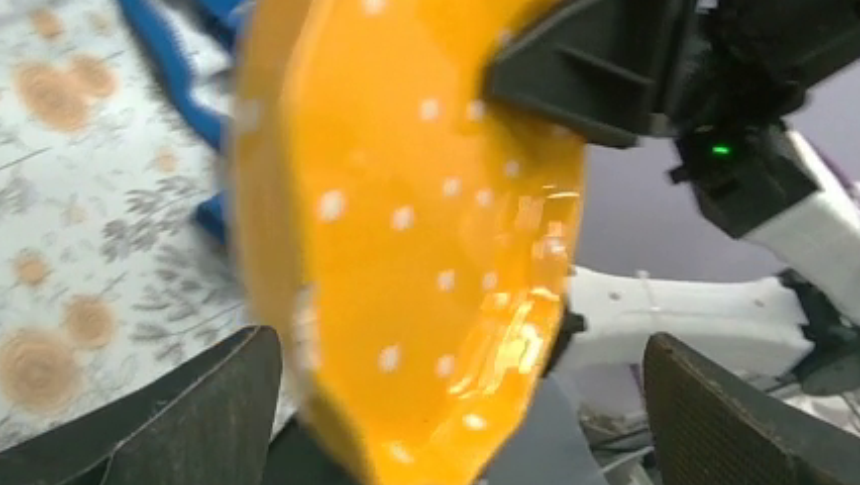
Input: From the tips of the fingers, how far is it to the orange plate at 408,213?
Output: roughly 77 millimetres
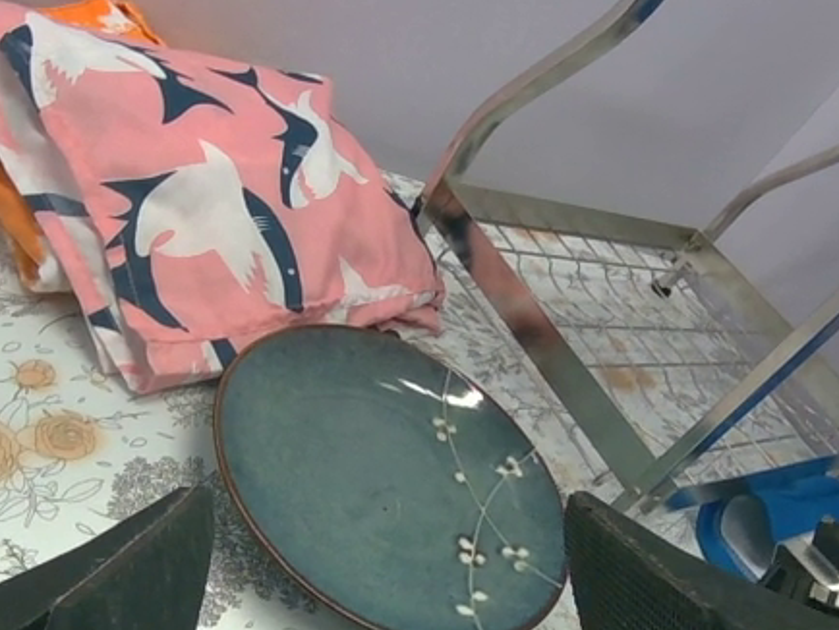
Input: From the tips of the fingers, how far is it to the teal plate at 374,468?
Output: roughly 271 millimetres
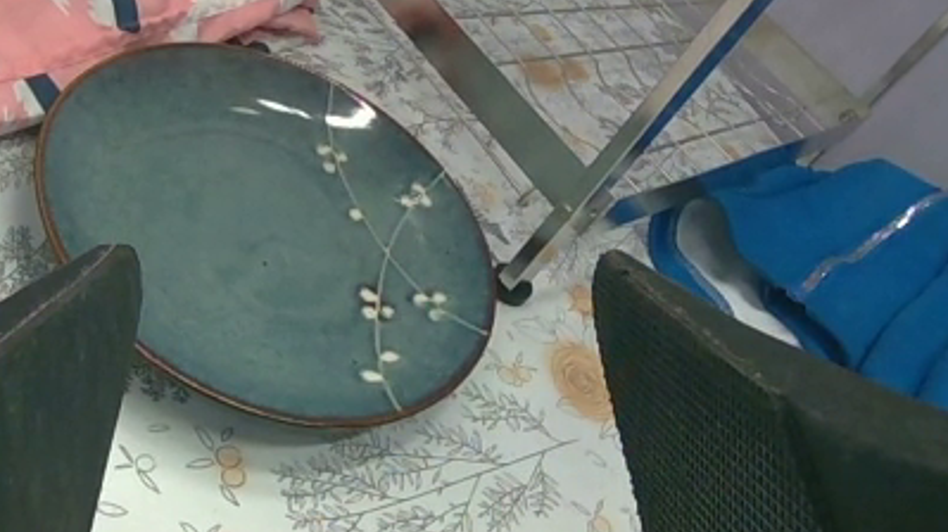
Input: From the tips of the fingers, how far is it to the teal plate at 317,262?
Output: roughly 272 millimetres
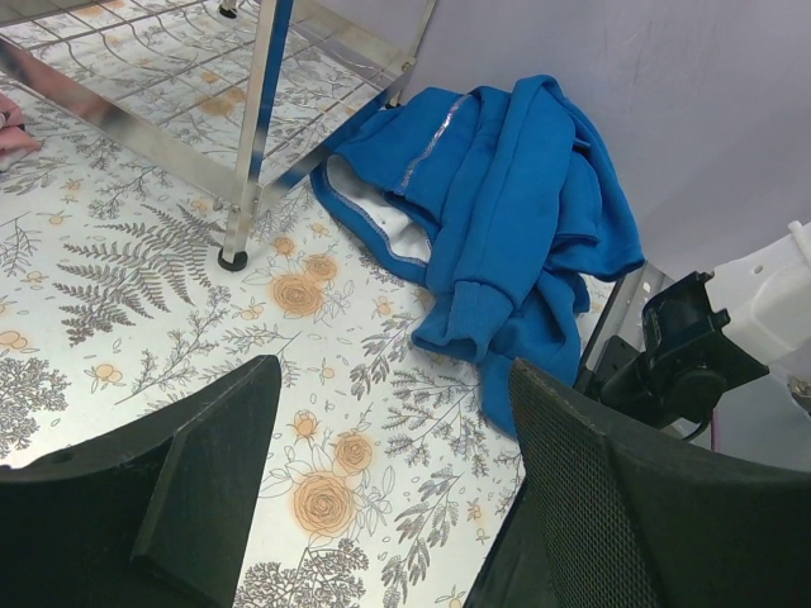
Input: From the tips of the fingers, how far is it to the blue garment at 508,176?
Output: roughly 389 millimetres
